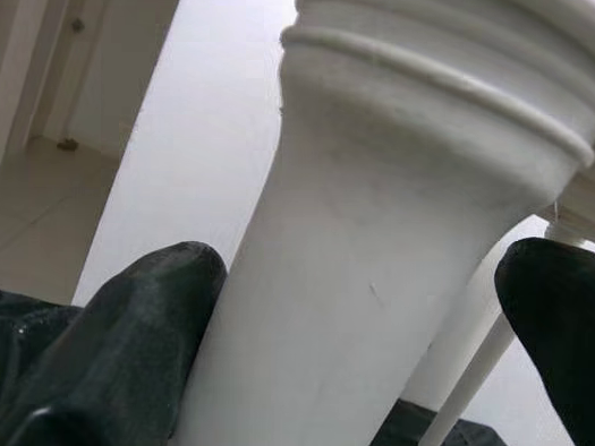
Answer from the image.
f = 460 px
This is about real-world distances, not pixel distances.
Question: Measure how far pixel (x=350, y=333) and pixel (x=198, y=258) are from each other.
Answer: Somewhere around 3.5 cm.

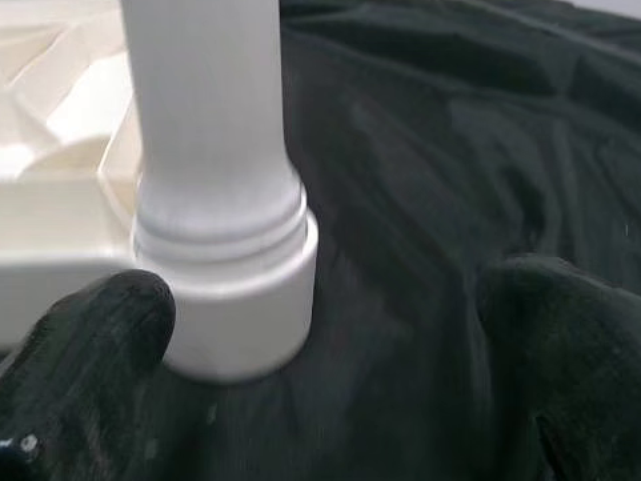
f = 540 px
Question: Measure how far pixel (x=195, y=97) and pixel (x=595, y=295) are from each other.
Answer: Somewhere around 9.5 cm.

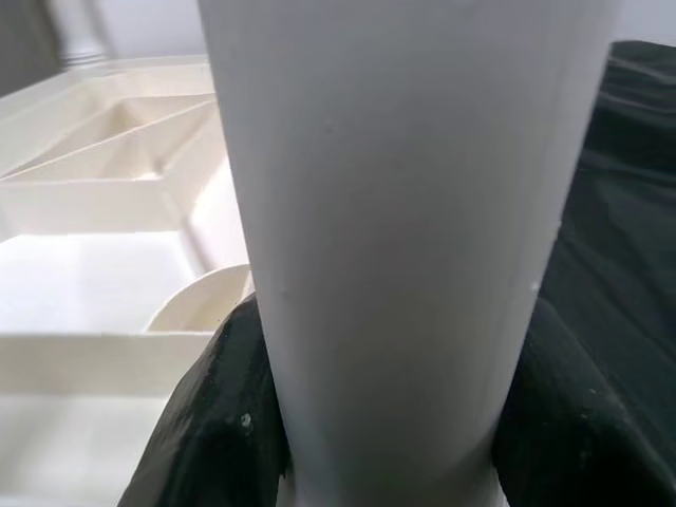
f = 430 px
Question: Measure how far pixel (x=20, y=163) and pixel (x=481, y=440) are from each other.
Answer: Somewhere around 35.6 cm.

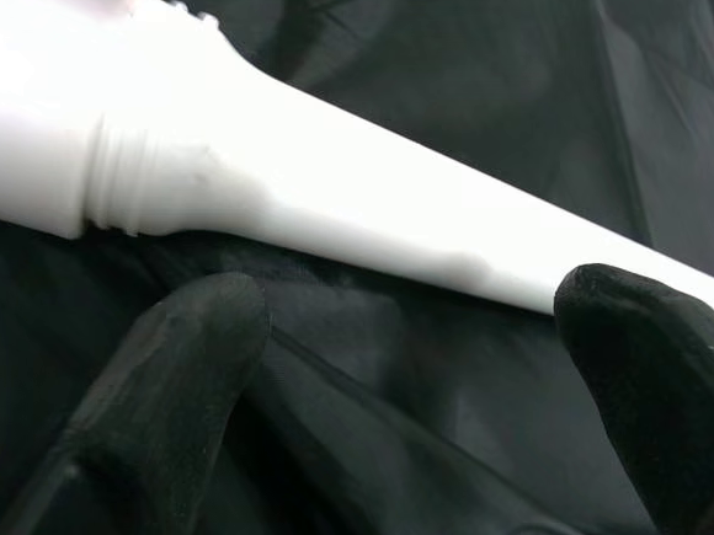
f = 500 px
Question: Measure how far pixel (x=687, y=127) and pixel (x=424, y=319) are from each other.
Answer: Somewhere around 28.0 cm.

